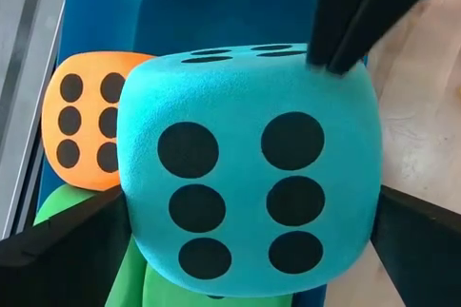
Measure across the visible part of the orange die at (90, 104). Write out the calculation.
Real size ≈ 7.7 cm
Opposite edges: (69, 184), (105, 52)
Size in the image = √((105 − 69)² + (184 − 52)²) = 137 px
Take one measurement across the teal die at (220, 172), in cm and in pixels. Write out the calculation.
Real size ≈ 7.5 cm
Opposite edges: (120, 179), (381, 163)
Size in the image = √((381 − 120)² + (179 − 163)²) = 261 px
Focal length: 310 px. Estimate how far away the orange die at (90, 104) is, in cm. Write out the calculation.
Depth = focal length × real size / size in the image = 310 × 7.7 / 137 = 17.4 cm
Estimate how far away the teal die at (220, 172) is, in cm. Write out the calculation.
Depth = focal length × real size / size in the image = 310 × 7.5 / 261 = 8.9 cm
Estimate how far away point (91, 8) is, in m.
0.216
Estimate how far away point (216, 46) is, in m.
0.236
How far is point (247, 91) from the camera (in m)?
0.080
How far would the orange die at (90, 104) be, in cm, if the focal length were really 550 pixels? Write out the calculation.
Depth = focal length × real size / size in the image = 550 × 7.7 / 137 = 30.9 cm
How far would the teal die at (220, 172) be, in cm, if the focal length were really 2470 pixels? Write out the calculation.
Depth = focal length × real size / size in the image = 2470 × 7.5 / 261 = 71.0 cm
